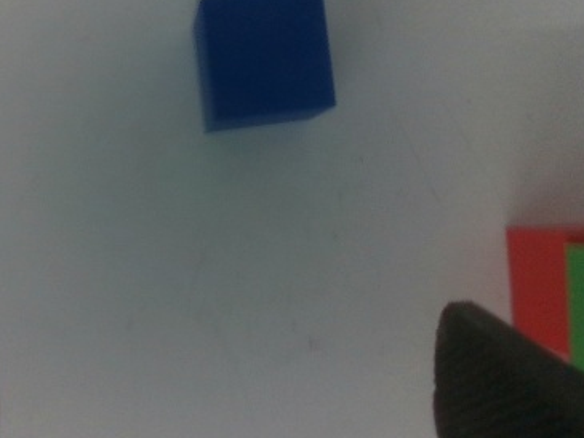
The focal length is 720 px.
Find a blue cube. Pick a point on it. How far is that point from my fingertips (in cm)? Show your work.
Where the fingertips would meet: pixel (222, 353), depth: about 11.9 cm
Blue cube: pixel (261, 29), depth: about 28.4 cm
Forward = object depth - fingertip depth = 28.4 - 11.9 = 16.5 cm
Right of the fingertips: about 2.1 cm
Down from the fingertips: about -8.8 cm
Total distance = sqrt(forward^2 + right^2 + down^2) = sqrt(16.5^2 + 2.1^2 + (-8.8)^2) = 18.8 cm
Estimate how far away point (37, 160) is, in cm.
32.8
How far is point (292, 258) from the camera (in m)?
0.328
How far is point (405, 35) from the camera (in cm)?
33.4
